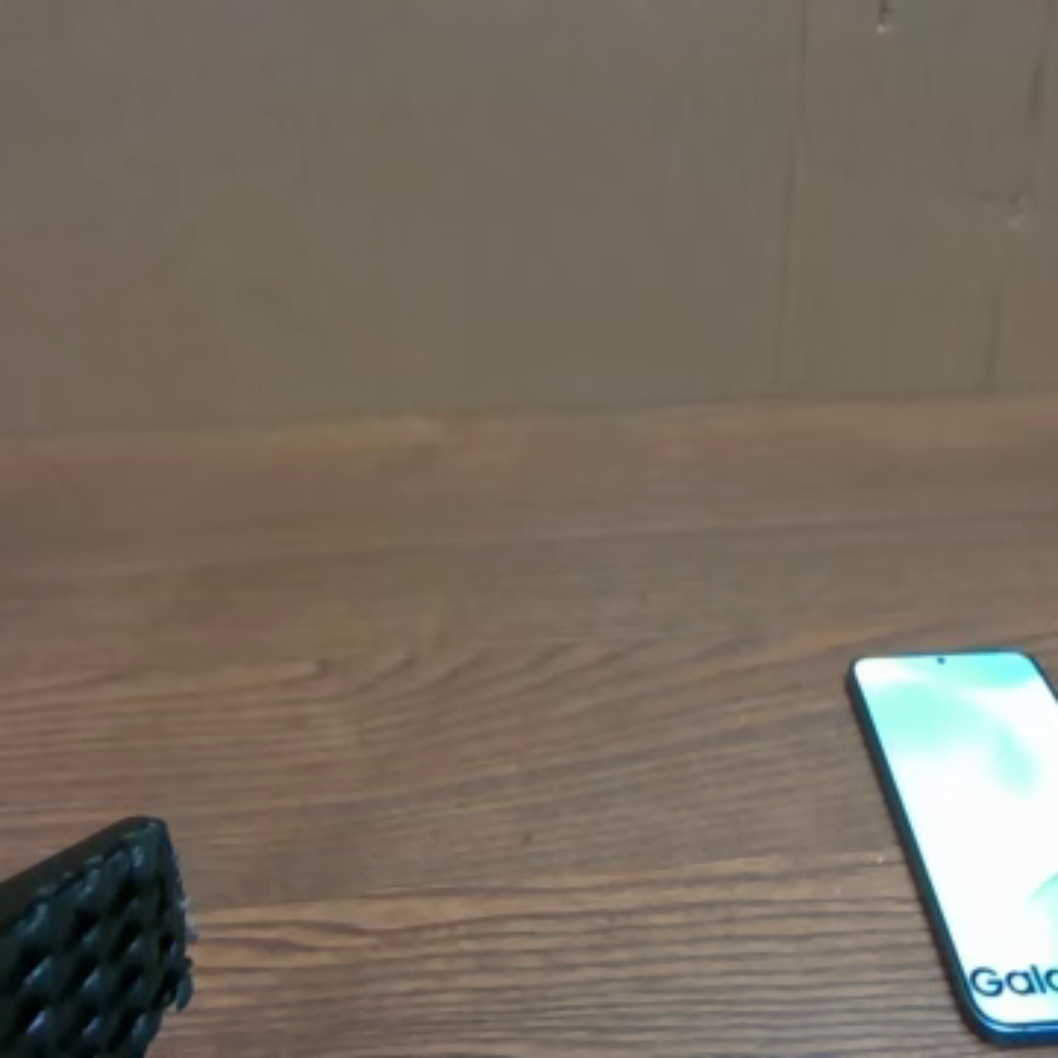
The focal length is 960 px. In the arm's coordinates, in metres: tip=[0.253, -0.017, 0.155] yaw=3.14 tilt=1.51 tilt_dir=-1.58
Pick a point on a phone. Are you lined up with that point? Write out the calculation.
Phone: pixel (1021, 836)
Going straight down, the gripper lands: below the picture
Error right in the picture ≈ 0.123 m
Error up in the picture ≈ 0.149 m
Picture right, in the arm's axes = (cos(yaw), sin(yaw)) = (cos(3.14), sin(3.14)) = (-1.000, 0.002)
Picture up, in the arm's axes = (-sin(yaw), cos(yaw)) = (-0.002, -1.000)
Move = error right × picture right + error up × picture up = 0.123 × (-1.000, 0.002) + 0.149 × (-0.002, -1.000) = (-0.123, -0.149) m
Goal = tip + move = (0.253, -0.017) + (-0.123, -0.149) = (0.130, -0.166) m
Length of the move = √((-0.123)² + (-0.149)²) = 0.193 m
Lined up (within 0.02 m)? 0.193 ≥ 0.02, so no
